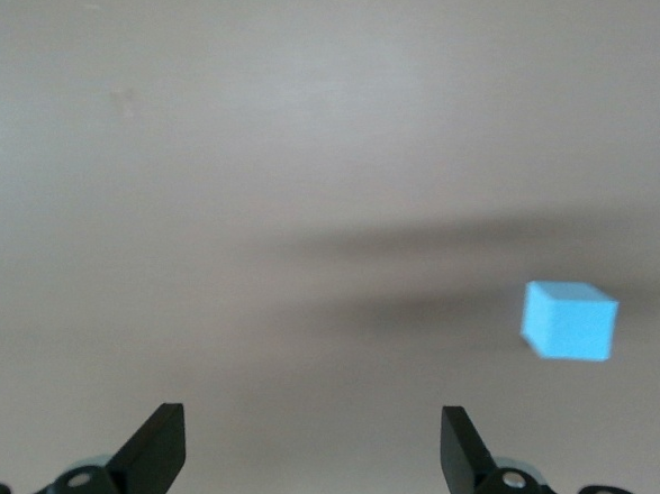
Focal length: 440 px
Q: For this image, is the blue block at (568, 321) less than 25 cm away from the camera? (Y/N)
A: N
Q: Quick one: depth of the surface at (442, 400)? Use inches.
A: 19.3 in
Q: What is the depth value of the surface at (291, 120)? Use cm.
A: 43.2 cm
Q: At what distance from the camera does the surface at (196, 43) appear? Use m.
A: 0.422 m
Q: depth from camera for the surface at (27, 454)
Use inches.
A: 22.0 in
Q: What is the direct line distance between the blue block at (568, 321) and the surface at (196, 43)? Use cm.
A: 43.9 cm
